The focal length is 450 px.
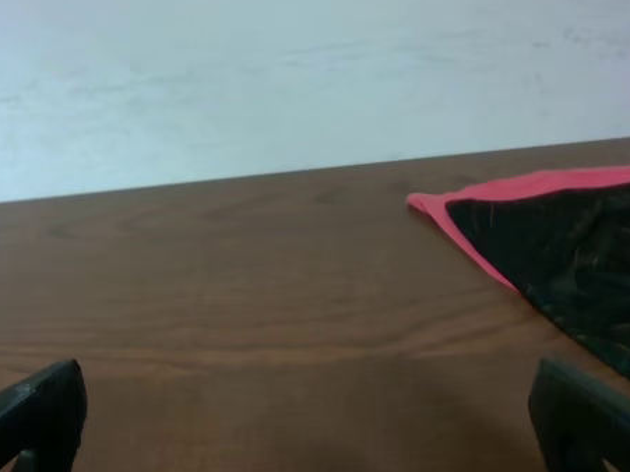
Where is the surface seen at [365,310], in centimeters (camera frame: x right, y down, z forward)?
(4.0, 6.0, 36.7)

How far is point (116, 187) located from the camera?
0.624 meters

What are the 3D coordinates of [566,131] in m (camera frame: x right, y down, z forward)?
(0.326, -0.135, 0.590)

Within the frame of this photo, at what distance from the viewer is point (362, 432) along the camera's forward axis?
0.275m

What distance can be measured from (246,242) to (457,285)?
215mm

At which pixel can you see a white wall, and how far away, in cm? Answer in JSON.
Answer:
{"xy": [281, 66], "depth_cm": 54.3}

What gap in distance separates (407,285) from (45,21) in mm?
507

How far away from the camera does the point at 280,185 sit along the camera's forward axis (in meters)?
0.584

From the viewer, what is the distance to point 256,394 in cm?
30.7

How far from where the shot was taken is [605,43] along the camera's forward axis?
1.756ft

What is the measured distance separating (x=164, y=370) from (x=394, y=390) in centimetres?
16.7

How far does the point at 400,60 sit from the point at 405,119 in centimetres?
7.3

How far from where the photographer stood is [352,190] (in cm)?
54.6

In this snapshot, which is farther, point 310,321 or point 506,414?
point 310,321

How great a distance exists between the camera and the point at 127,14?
51.2 cm

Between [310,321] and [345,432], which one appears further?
[310,321]

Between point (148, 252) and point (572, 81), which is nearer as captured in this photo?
point (148, 252)

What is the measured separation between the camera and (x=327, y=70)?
1.792ft
